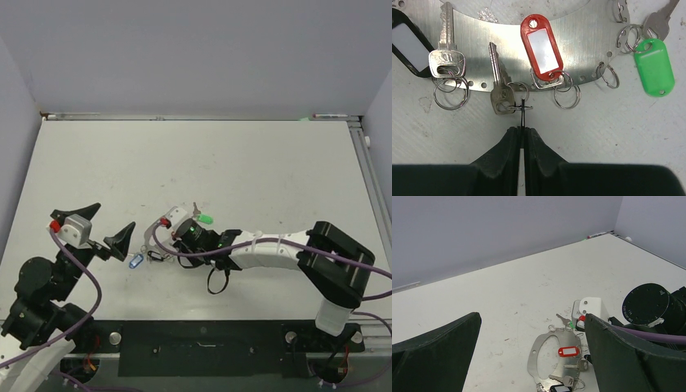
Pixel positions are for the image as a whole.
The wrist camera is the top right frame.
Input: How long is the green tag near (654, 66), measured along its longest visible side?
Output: ~4.9cm
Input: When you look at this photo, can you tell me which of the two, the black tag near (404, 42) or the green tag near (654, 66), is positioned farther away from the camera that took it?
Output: the green tag
